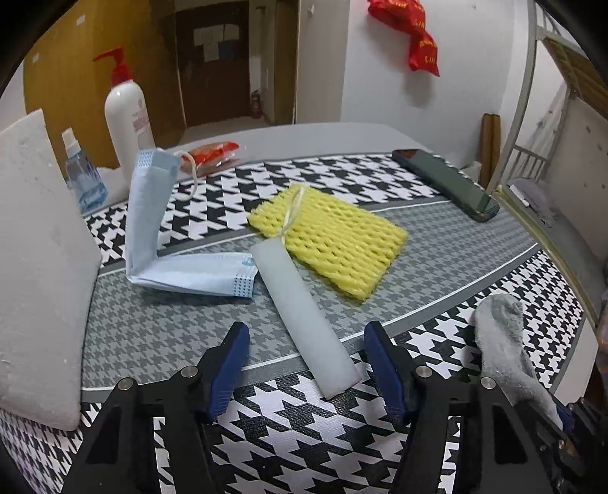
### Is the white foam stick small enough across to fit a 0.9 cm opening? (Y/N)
N

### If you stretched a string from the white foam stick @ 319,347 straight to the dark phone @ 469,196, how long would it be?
26.1 cm

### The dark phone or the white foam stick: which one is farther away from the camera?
The dark phone

